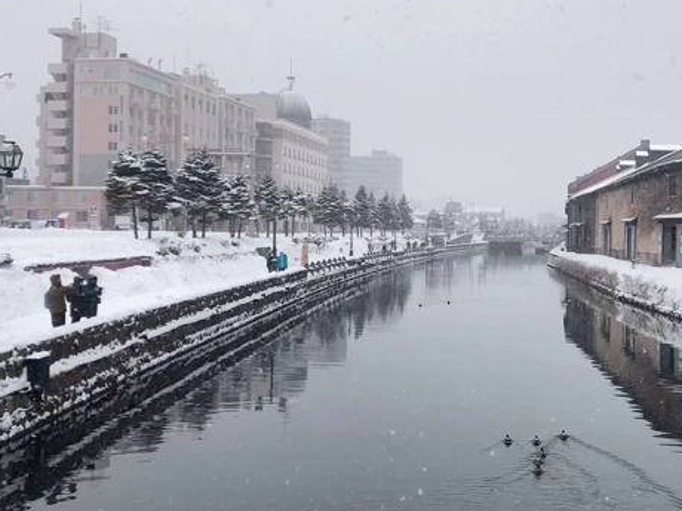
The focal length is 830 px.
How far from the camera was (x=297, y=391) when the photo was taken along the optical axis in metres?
20.7

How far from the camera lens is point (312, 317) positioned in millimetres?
38321

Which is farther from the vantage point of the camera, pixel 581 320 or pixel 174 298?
pixel 581 320

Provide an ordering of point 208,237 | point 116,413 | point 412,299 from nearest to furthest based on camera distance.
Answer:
point 116,413 → point 412,299 → point 208,237

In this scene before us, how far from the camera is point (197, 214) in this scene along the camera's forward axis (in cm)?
6142

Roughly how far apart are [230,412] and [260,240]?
180 feet

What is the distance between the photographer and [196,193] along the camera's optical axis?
2352 inches

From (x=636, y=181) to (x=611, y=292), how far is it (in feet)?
41.0

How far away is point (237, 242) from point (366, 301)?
19.7 meters

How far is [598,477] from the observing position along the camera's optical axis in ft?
43.5

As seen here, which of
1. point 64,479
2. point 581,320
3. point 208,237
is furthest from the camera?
point 208,237

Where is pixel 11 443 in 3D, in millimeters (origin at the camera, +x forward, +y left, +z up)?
(15281, 5886, -3367)

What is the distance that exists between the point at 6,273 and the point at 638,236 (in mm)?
43273

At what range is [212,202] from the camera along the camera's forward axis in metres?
60.9

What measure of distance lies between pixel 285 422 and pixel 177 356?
889 cm

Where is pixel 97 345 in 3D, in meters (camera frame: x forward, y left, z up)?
(19.31, 5.53, -2.06)

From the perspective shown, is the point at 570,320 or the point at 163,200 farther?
the point at 163,200

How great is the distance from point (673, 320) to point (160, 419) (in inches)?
1016

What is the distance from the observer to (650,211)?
54771 mm

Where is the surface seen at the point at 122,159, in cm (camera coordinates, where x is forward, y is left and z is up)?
(5237, 1349, 596)

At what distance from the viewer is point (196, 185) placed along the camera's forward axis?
196ft

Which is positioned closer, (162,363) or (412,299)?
(162,363)

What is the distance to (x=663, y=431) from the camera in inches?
642
